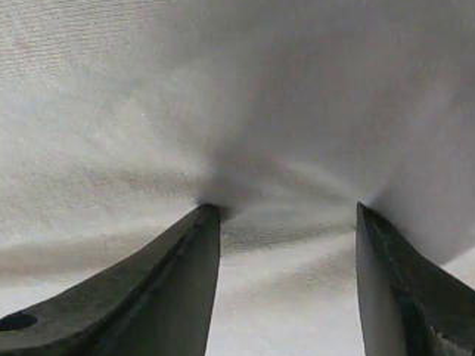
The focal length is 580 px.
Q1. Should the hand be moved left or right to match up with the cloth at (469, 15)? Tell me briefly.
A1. Should be right.

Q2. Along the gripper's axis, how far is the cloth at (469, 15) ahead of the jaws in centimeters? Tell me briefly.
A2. The cloth at (469, 15) is 0.5 centimetres ahead.

